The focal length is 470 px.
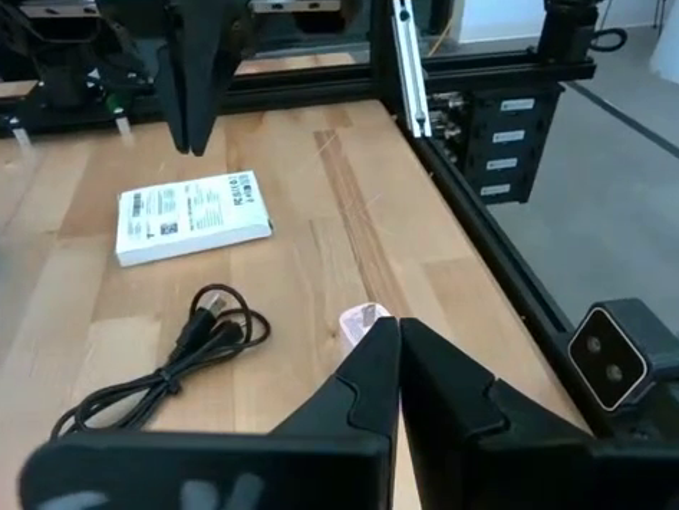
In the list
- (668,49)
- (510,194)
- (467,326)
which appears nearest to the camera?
(467,326)

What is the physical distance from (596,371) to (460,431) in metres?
0.224

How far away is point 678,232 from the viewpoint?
1679mm

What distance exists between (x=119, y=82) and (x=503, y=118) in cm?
47.8

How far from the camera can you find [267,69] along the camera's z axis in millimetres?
610

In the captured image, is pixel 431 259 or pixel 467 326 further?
pixel 431 259

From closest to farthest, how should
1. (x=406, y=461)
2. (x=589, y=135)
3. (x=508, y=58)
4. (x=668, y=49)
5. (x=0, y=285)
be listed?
(x=406, y=461)
(x=0, y=285)
(x=508, y=58)
(x=589, y=135)
(x=668, y=49)

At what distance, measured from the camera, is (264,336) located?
0.972 ft

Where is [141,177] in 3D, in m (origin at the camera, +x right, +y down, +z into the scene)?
(-0.193, -0.075, 0.452)

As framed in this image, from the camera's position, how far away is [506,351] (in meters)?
0.290

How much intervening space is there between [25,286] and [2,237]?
75 millimetres

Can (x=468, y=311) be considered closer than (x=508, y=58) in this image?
Yes

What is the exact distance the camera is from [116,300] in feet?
1.072

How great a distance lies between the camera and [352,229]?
0.385 metres

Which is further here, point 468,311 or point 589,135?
point 589,135

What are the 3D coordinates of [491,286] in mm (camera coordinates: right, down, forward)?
(110, 23, 334)

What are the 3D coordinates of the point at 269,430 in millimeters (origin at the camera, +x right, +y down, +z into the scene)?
(-38, 96, 253)

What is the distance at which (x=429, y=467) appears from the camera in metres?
0.076

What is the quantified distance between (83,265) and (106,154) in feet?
0.591

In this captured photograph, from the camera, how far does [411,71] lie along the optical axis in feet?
1.653

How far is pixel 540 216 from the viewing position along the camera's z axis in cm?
175.8

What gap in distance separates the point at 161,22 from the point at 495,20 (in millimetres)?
3640

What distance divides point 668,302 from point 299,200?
1460mm
